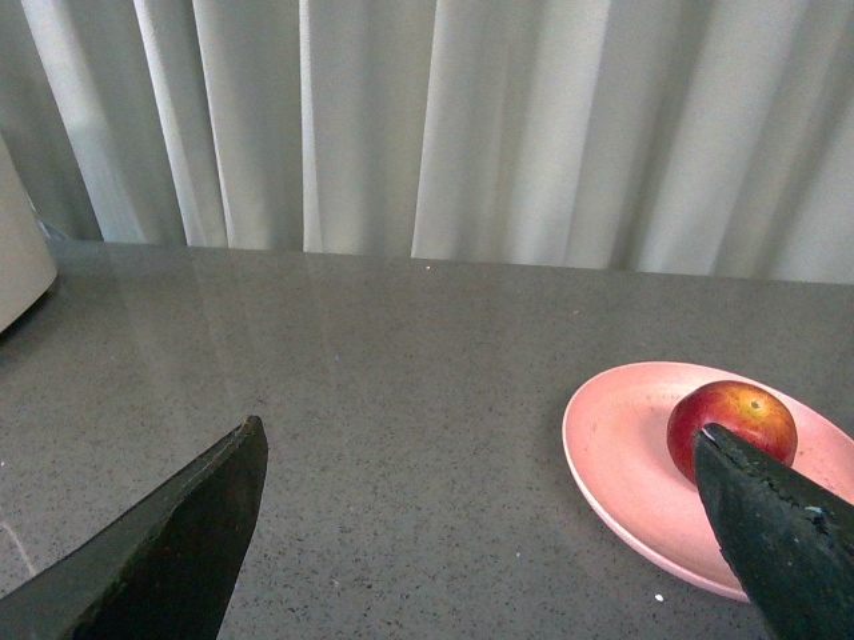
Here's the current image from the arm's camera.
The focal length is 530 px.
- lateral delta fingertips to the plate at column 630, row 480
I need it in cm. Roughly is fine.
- Maybe 15 centimeters to the right.
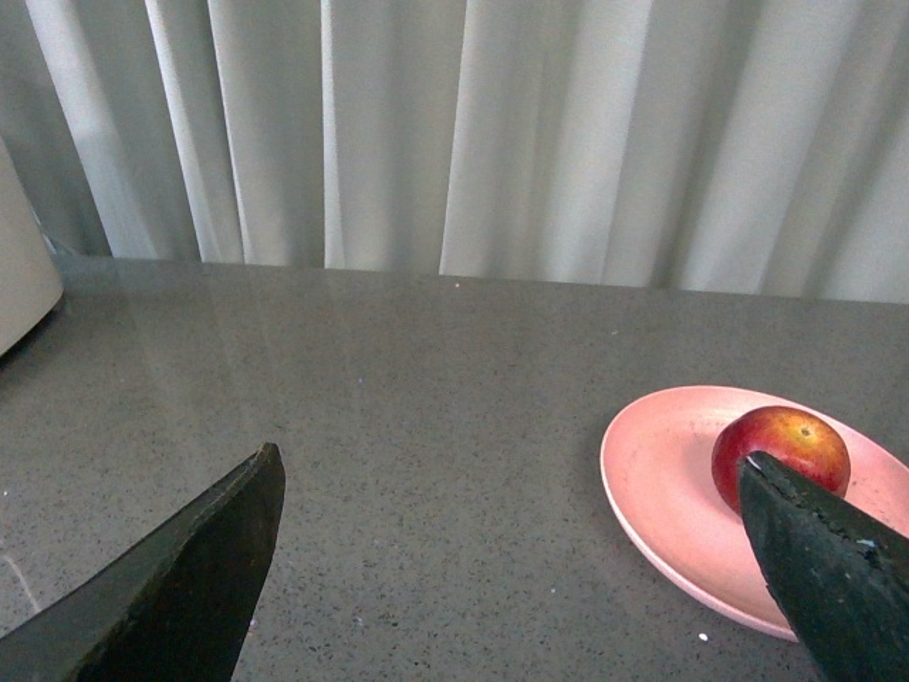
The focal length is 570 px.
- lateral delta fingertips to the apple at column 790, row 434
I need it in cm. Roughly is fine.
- Maybe 21 centimeters to the right.
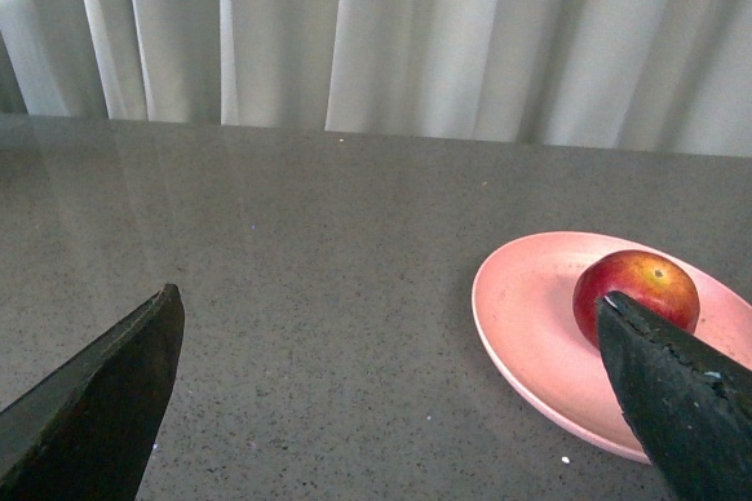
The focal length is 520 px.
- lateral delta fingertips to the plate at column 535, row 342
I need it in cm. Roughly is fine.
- Maybe 15 centimeters to the right.
